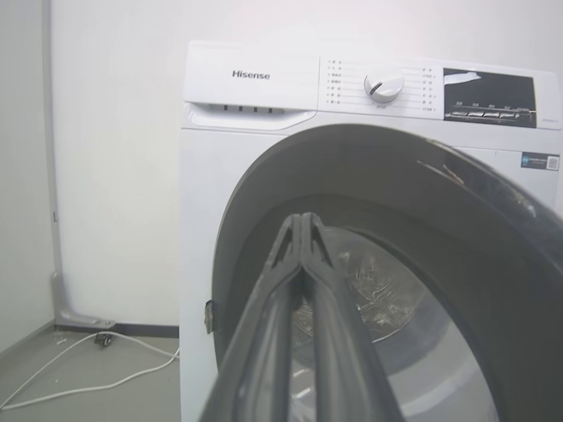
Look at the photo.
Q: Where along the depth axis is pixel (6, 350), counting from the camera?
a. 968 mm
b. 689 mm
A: a.
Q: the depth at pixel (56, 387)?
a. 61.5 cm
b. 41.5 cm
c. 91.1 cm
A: c.
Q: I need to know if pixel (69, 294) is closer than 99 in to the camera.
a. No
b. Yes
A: b.
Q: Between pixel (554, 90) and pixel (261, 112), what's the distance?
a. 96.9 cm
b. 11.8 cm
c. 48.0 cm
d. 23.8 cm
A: c.
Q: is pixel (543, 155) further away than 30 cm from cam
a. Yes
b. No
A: a.
